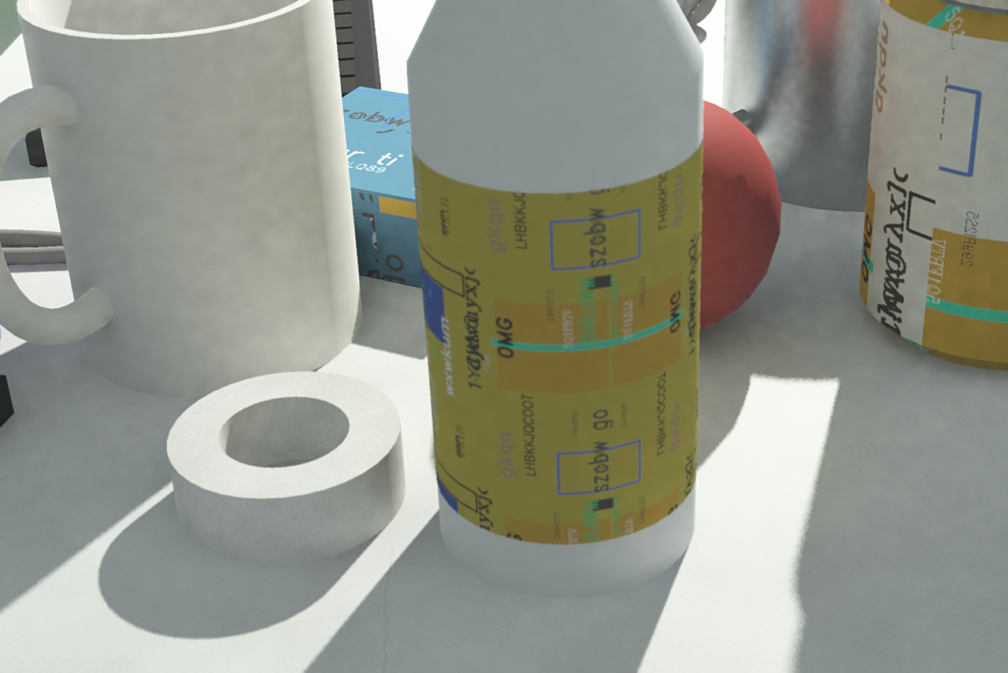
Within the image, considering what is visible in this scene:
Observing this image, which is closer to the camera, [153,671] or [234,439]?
[153,671]

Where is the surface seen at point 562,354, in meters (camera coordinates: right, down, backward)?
(0.012, 0.004, -0.334)

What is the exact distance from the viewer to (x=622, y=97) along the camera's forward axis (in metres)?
0.31

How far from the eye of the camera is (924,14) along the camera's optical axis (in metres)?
0.41

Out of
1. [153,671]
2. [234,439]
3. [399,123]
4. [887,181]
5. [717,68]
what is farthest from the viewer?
[717,68]

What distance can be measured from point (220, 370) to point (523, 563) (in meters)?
0.12

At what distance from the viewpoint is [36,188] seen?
0.58 m

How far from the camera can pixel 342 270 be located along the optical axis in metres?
0.46

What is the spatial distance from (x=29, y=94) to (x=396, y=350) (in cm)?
12.5

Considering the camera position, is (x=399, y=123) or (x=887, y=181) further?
(x=399, y=123)

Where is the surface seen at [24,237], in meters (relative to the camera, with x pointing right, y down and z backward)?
(-0.157, -0.032, -0.533)

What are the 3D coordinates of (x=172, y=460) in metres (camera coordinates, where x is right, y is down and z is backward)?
(-0.079, 0.030, -0.386)

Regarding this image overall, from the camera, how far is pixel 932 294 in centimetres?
43.6

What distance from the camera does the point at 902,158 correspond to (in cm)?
42.8

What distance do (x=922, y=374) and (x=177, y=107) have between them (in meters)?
0.21

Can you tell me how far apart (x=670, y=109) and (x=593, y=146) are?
0.059 feet

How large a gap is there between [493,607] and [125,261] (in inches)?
5.66

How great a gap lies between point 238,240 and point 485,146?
13.1cm

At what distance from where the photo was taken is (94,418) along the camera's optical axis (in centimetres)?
44.1

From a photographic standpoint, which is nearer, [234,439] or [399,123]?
[234,439]

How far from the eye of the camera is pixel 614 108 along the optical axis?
0.31 metres

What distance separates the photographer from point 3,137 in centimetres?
39.8

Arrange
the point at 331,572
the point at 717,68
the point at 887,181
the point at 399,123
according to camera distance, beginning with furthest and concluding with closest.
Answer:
the point at 717,68, the point at 399,123, the point at 887,181, the point at 331,572
